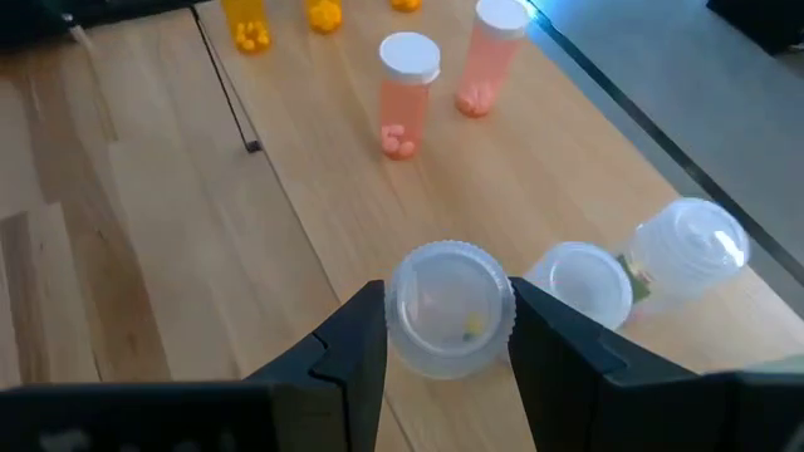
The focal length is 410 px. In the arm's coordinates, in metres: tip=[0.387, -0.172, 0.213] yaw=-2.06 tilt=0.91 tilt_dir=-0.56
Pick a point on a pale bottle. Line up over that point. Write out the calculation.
Pale bottle: at (451, 308)
Spot straight below the gripper: (449, 296)
Error right in the image ≈ -0.002 m
Error up in the image ≈ -0.008 m
Image right, in the arm's axes = (cos(yaw), sin(yaw)) = (cos(-2.06), sin(-2.06)) = (-0.470, -0.883)
Image up, in the arm's axes = (-sin(yaw), cos(yaw)) = (0.883, -0.470)
Move = error right * image right + error up * image up = -0.002 * (-0.470, -0.883) + (-0.008) * (0.883, -0.470) = (-0.006, 0.006) m
Target = tip + move = (0.387, -0.172) + (-0.006, 0.006) = (0.381, -0.166) m
Length of the move = sqrt((-0.006)^2 + 0.006^2) = 0.008 m
Lined up to begin with (within 0.02 m)? 0.008 < 0.02, so yes
